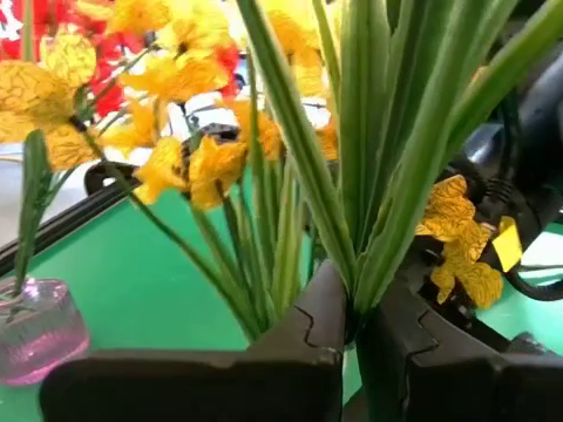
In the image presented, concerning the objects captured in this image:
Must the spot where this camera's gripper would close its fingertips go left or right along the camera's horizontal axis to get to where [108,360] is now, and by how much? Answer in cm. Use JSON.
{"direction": "left", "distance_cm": 3.5}

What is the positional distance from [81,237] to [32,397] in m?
0.21

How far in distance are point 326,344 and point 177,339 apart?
321mm

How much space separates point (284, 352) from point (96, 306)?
380mm

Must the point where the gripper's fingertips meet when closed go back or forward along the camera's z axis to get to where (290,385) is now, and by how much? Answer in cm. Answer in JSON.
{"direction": "back", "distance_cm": 7.2}

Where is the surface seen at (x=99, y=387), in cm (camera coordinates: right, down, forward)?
(-1.8, 1.8, 3.9)

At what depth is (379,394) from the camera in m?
0.07

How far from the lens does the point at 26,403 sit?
302 mm

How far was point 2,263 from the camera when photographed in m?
0.43

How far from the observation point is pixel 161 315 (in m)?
0.38

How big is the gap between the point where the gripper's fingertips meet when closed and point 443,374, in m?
0.07

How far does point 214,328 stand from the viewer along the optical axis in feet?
1.19

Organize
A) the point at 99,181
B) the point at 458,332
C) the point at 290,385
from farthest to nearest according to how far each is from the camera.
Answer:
the point at 99,181 → the point at 458,332 → the point at 290,385

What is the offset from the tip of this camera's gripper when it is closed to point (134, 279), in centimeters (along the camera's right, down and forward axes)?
(-17.4, 5.4, 30.8)

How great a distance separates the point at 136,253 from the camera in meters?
0.45

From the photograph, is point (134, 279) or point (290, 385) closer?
point (290, 385)

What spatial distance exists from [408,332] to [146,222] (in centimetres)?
48.4

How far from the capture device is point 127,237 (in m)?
0.48

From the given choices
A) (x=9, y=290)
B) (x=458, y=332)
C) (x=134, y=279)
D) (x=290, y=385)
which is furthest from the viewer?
(x=134, y=279)

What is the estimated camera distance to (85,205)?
0.52 m

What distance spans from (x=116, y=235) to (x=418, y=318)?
0.47 m

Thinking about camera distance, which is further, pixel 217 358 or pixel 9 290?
pixel 9 290

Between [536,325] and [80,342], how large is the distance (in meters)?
0.41

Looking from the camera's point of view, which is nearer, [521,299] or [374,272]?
[374,272]

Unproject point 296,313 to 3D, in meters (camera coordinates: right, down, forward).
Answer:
(0.003, 0.020, 0.074)

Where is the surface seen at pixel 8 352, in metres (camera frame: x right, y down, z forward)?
(-0.203, 0.106, 0.293)

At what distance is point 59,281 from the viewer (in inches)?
12.46
